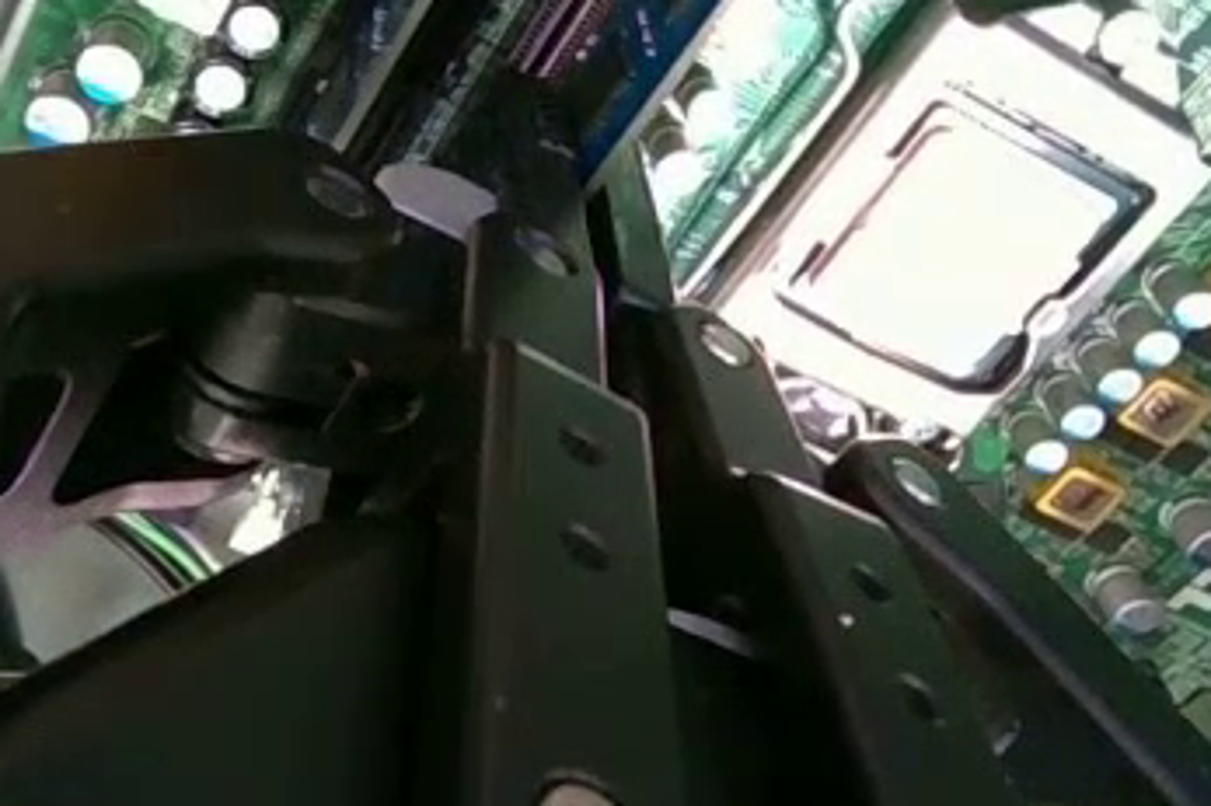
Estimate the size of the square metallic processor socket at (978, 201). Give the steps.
Real size ~ 5.4 cm
Opposite edges: (837, 389), (1087, 58)
Size in pixels = sqrt((1087 - 837)**2 + (389 - 58)**2) = 415 px
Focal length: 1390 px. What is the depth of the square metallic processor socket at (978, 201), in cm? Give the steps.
Depth = focal length * real size / size in pixels = 1390 * 5.4 / 415 = 18.1 cm
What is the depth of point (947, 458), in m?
0.200
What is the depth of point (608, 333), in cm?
13.3
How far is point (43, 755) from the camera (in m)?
0.065
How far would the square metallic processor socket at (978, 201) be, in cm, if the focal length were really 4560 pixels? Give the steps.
Depth = focal length * real size / size in pixels = 4560 * 5.4 / 415 = 59.3 cm
